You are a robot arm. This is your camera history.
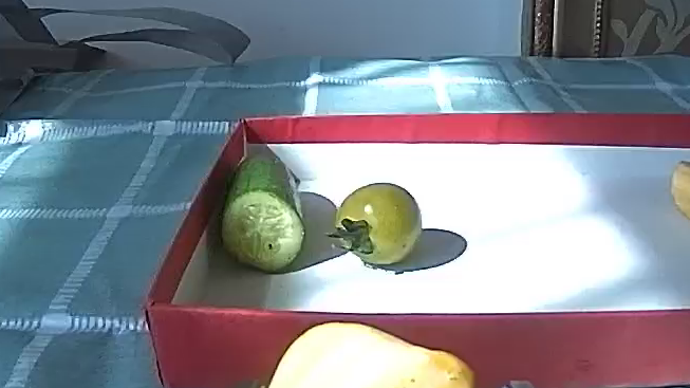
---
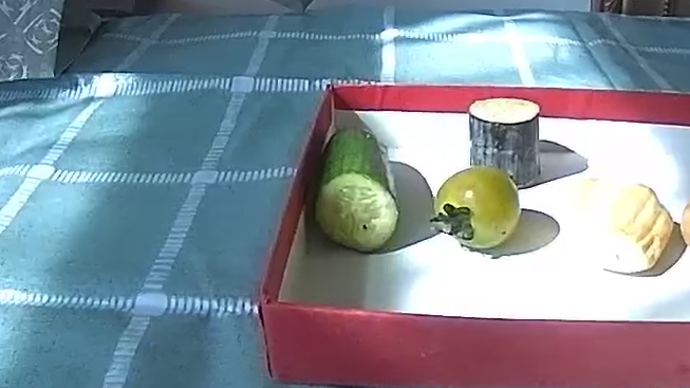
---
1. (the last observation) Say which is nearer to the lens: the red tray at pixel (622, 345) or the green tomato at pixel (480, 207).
red tray
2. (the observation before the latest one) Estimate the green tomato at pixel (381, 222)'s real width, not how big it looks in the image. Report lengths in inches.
1.3
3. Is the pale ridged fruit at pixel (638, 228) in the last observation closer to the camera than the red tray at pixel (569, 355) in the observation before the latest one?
No.
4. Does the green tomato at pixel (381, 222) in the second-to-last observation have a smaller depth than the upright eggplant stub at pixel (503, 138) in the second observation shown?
Yes.
